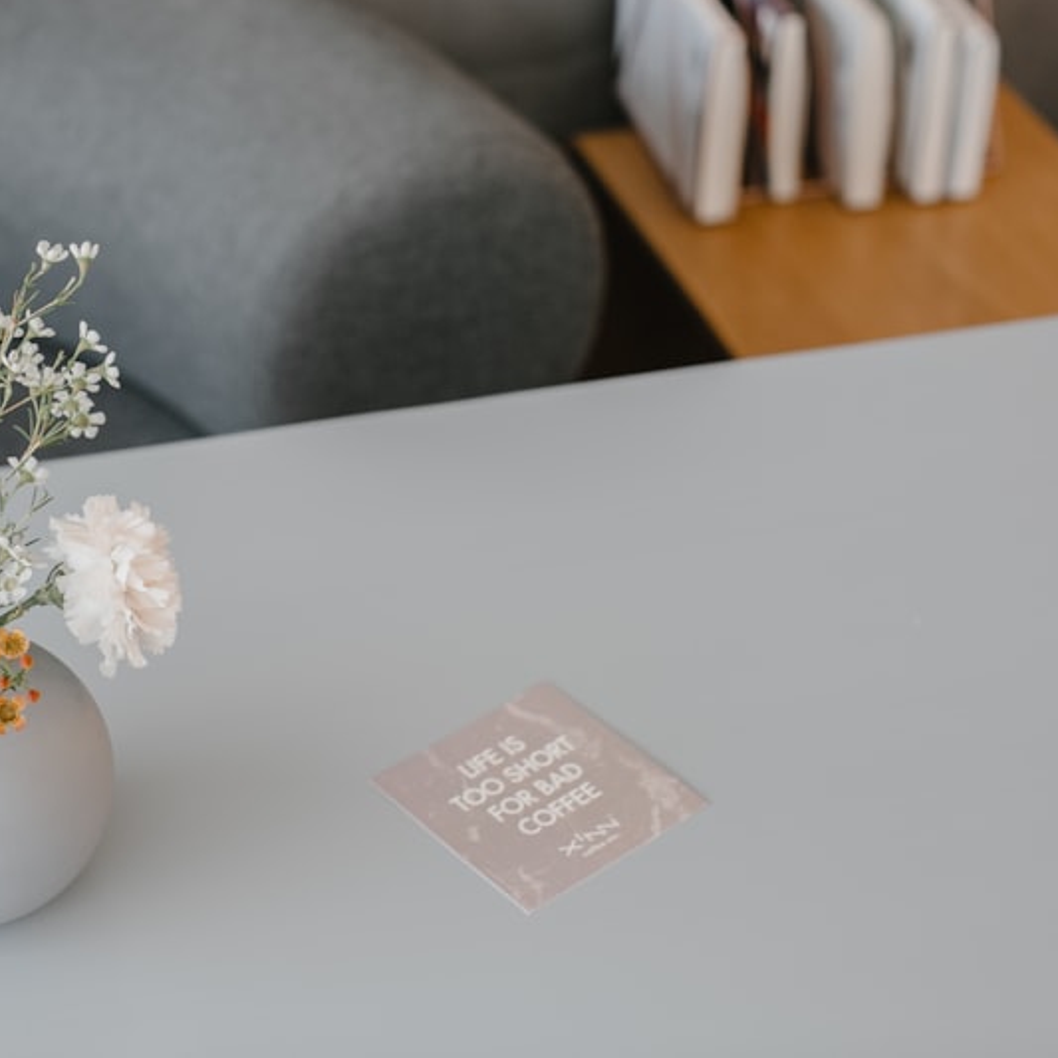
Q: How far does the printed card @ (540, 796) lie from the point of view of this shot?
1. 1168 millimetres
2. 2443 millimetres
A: 1.
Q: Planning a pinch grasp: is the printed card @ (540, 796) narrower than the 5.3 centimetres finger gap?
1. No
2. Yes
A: 1.
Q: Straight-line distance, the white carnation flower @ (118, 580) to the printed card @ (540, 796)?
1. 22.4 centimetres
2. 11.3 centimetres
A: 1.
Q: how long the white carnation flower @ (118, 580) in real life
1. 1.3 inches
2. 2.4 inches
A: 2.
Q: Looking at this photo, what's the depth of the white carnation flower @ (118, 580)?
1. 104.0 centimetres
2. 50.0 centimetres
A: 1.
